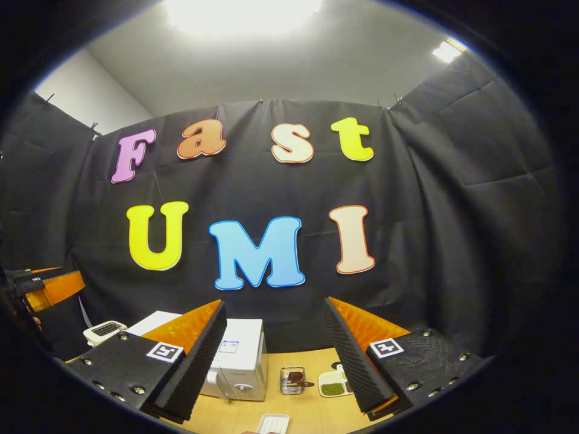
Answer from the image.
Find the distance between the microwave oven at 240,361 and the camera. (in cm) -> The microwave oven at 240,361 sits about 30.9 centimetres away.
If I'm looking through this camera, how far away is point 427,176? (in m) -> Point 427,176 sits about 0.706 metres away.
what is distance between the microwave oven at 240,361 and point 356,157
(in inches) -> Straight line: 37.0 inches.
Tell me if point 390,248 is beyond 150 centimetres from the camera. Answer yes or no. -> No.
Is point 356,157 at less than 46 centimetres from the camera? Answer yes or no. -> No.
